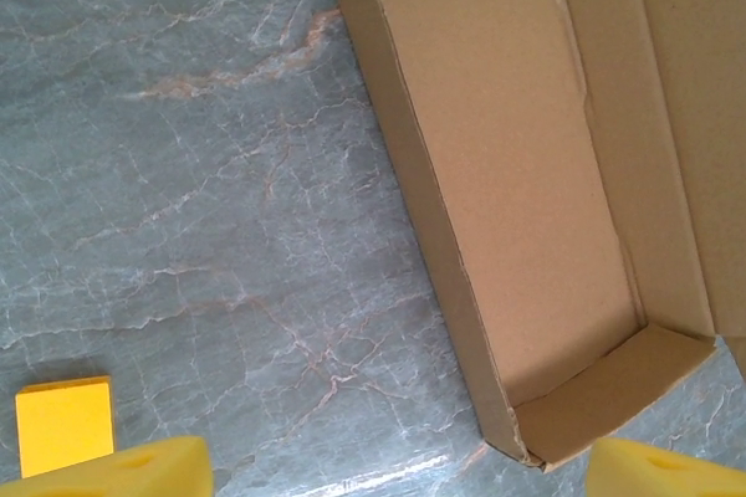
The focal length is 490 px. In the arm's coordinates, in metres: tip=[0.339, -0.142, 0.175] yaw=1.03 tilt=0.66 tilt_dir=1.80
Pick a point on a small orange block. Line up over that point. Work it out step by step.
Small orange block: at (65, 418)
Going straight down, the gripper lands at: (240, 349)
Offset right in the image ≈ -0.072 m
Offset up in the image ≈ -0.021 m
Image right, in the arm's axes = (cos(yaw), sin(yaw)) = (cos(1.03), sin(1.03)) = (0.515, 0.857)
Image up, in the arm's axes = (-sin(yaw), cos(yaw)) = (-0.857, 0.515)
Move = offset right × image right + offset up × image up = -0.072 × (0.515, 0.857) + (-0.021) × (-0.857, 0.515) = (-0.019, -0.073) m
New position = tip + move = (0.339, -0.142) + (-0.019, -0.073) = (0.320, -0.215) m
Distance to move = √((-0.019)² + (-0.073)²) = 0.075 m
Lined up before the move (within 0.02 m)? 0.075 ≥ 0.02, so no
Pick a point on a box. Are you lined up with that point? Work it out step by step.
Box: at (589, 136)
Going straight down, the gripper lands at: (240, 349)
Offset right in the image ≈ 0.227 m
Offset up in the image ≈ 0.127 m
Image right, in the arm's axes = (cos(yaw), sin(yaw)) = (cos(1.03), sin(1.03)) = (0.515, 0.857)
Image up, in the arm's axes = (-sin(yaw), cos(yaw)) = (-0.857, 0.515)
Move = offset right × image right + offset up × image up = 0.227 × (0.515, 0.857) + 0.127 × (-0.857, 0.515) = (0.008, 0.260) m
New position = tip + move = (0.339, -0.142) + (0.008, 0.260) = (0.347, 0.118) m
Distance to move = √(0.008² + 0.260²) = 0.260 m
Lined up (within 0.02 m)? 0.260 ≥ 0.02, so no
